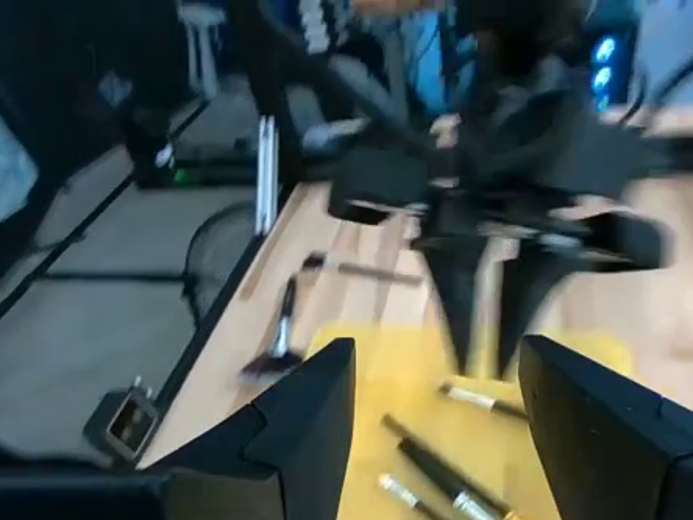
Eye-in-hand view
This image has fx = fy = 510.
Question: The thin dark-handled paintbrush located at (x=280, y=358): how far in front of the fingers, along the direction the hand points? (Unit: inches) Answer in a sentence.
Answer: In the gripper's forward direction, the gap from the tips to the thin dark-handled paintbrush located at (x=280, y=358) measures 13.7 in.

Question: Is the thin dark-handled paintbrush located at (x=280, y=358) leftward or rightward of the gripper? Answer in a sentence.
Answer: From the hand's current position, the thin dark-handled paintbrush located at (x=280, y=358) is to the left.

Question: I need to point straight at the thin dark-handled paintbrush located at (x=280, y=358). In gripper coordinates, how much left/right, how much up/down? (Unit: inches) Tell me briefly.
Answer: You'd move 5.1 in left and 7.8 in down.

